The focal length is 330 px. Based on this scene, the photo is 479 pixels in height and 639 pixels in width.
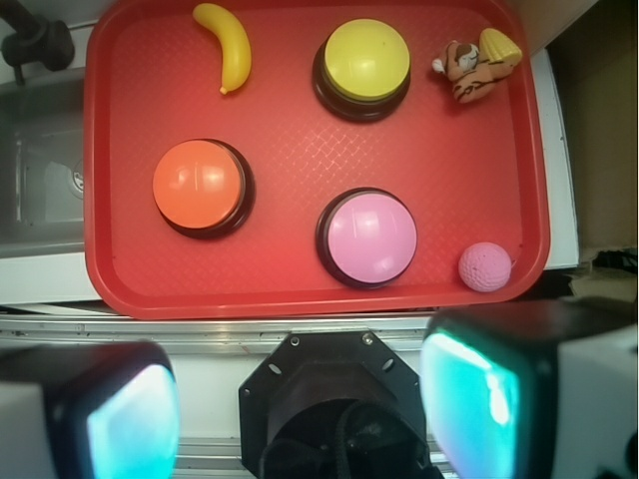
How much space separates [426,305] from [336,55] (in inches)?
8.82

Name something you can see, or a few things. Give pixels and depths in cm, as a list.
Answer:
- banana (228,45): 28.0 cm

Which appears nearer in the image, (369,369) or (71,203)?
(369,369)

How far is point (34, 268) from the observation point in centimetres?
29.6

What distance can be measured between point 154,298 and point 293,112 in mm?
208

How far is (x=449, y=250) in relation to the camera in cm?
29.3

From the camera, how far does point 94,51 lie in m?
0.287

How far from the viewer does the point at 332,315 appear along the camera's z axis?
289 mm

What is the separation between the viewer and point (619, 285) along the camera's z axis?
0.281m

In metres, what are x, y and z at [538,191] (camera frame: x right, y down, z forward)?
(0.212, -0.048, 0.285)

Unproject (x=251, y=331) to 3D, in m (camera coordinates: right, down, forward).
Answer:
(-0.046, 0.077, 0.288)

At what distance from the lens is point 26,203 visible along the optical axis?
0.305 metres

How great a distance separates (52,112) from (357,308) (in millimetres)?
351

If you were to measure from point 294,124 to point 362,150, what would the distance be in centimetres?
6.7

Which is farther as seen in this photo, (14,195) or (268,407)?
(14,195)

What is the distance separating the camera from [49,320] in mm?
293

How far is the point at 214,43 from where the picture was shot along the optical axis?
300 mm
